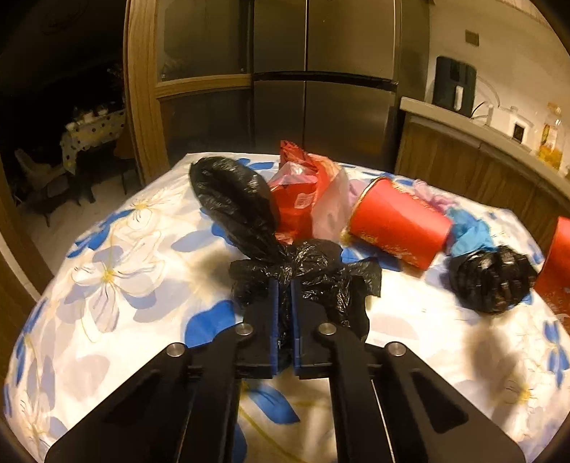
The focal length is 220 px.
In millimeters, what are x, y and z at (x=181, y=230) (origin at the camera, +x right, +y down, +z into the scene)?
(-103, -1, 206)

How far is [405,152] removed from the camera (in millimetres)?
766

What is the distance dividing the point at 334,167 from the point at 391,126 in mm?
675

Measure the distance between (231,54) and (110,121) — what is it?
1.328m

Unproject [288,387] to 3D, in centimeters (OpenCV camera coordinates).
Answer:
(0.2, 8.8, 10.4)

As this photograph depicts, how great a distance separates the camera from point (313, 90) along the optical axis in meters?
0.767

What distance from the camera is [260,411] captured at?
0.091 metres

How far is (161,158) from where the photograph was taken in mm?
868

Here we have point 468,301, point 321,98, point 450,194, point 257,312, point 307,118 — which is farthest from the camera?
point 307,118

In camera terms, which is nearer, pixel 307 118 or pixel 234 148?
pixel 307 118

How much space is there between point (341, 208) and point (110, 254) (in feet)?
0.745

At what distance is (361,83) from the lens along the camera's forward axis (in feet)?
2.069

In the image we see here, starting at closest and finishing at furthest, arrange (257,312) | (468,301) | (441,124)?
1. (257,312)
2. (468,301)
3. (441,124)

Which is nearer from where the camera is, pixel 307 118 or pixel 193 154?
pixel 193 154

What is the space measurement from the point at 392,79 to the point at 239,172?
754 millimetres

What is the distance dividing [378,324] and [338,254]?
63 millimetres

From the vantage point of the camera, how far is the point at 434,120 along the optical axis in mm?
609

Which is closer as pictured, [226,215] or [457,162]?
[226,215]

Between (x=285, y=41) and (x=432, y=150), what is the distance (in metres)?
0.760

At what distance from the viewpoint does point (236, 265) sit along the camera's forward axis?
134 mm

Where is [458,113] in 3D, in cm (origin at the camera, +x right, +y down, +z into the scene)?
(79.8, -54.4, 68.1)

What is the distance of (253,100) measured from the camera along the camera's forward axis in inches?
40.56

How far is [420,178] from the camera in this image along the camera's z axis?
76.8 cm
